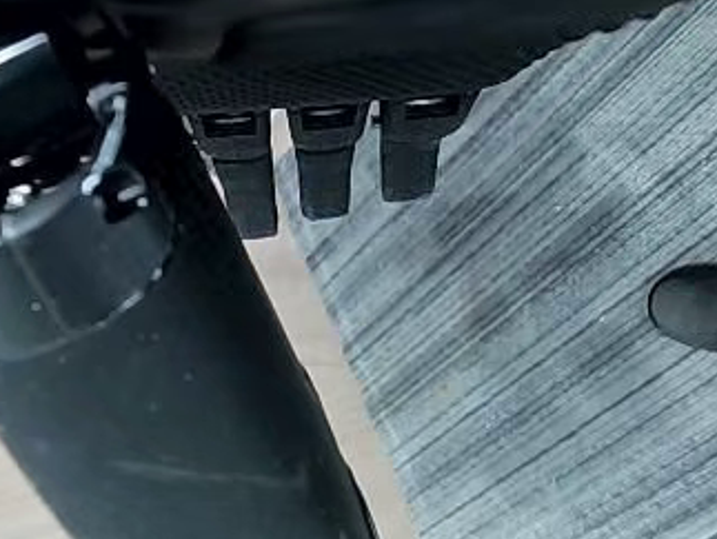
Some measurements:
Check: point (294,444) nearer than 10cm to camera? yes
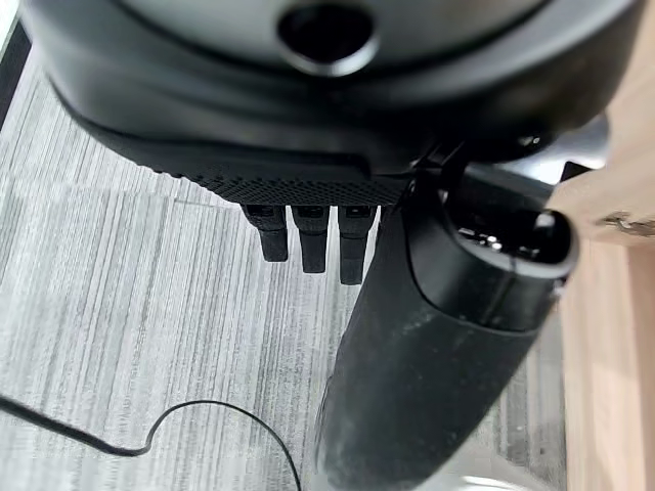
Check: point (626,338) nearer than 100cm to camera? yes
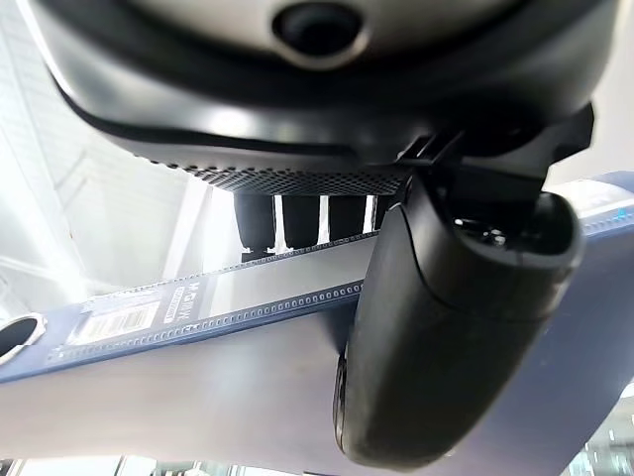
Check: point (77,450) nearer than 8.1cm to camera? no
